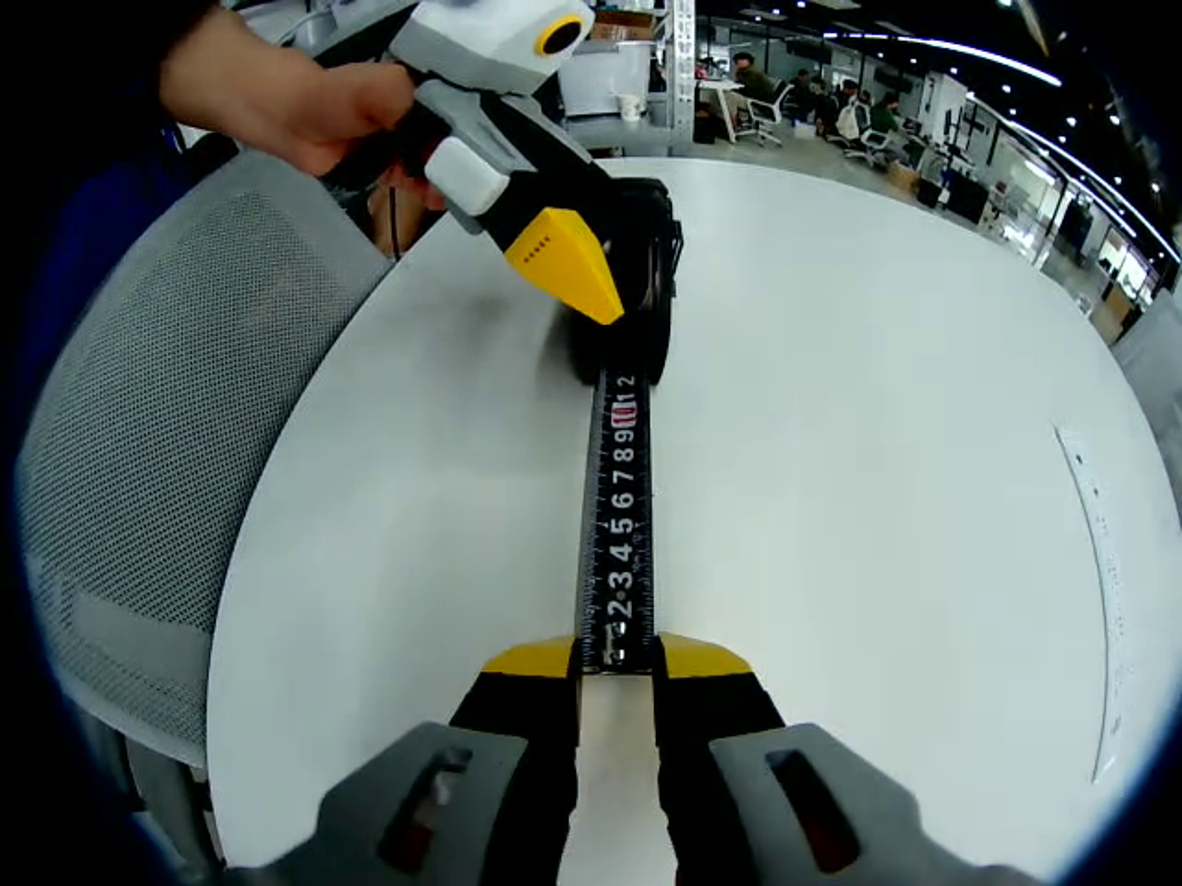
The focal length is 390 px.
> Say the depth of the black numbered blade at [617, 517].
13.7 cm
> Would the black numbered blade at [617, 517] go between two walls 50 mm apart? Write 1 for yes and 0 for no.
1
